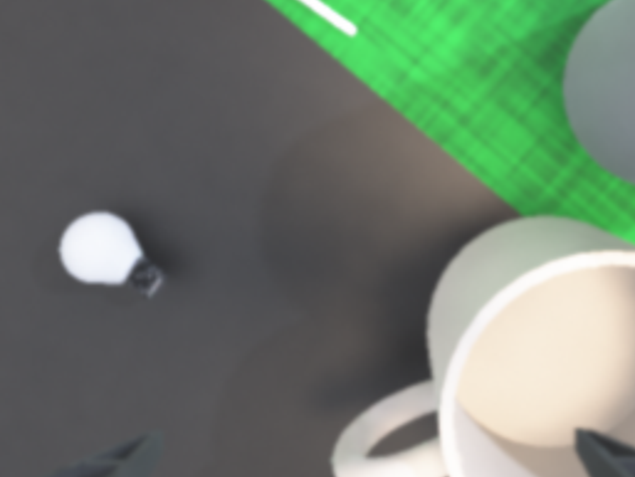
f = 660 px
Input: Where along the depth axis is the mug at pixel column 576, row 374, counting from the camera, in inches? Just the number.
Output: 9.6
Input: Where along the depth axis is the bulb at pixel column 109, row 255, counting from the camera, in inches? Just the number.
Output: 9.5
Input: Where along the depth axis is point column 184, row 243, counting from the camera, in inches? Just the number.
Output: 10.2
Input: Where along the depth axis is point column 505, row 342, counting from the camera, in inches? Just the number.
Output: 9.7
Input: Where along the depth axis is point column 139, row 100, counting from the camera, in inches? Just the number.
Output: 10.0
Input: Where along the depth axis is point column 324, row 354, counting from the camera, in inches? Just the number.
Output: 10.2
